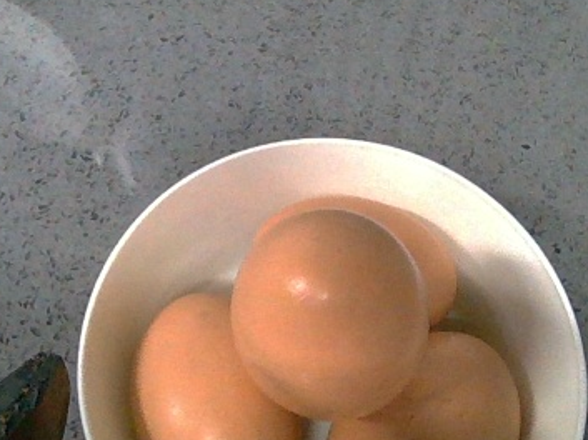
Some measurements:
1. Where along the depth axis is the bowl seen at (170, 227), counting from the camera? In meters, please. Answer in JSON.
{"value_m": 0.174}
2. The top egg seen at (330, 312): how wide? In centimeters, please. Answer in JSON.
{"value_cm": 3.9}
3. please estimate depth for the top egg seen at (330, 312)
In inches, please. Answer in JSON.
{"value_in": 4.9}
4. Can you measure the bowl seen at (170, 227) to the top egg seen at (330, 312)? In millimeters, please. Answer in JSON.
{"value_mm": 64}
